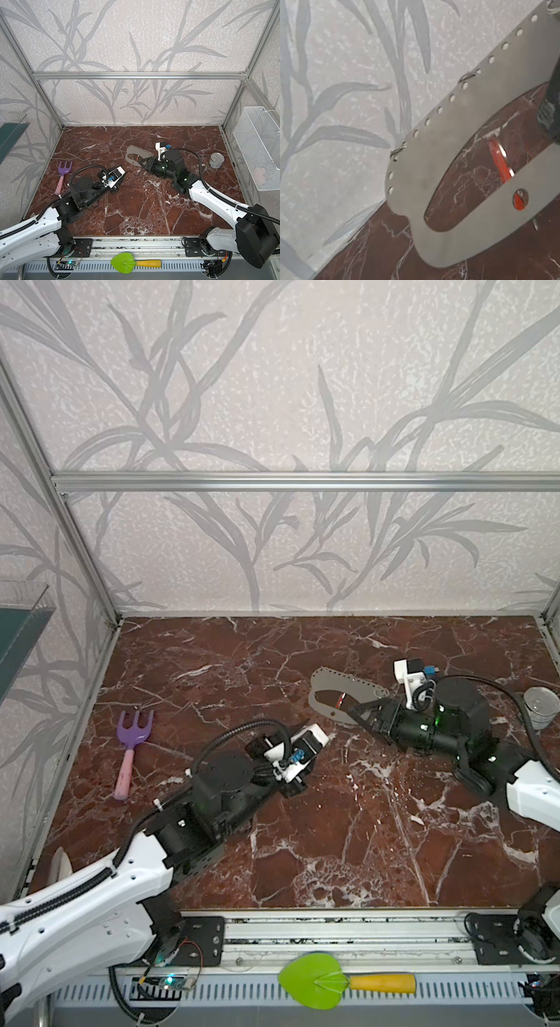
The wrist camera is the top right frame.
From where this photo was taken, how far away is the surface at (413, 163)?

0.214 metres

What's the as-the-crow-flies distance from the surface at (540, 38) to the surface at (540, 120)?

0.043 metres

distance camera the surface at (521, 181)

0.154 metres

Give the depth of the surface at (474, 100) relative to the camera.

0.192 metres

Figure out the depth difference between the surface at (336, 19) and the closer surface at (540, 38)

0.426 metres

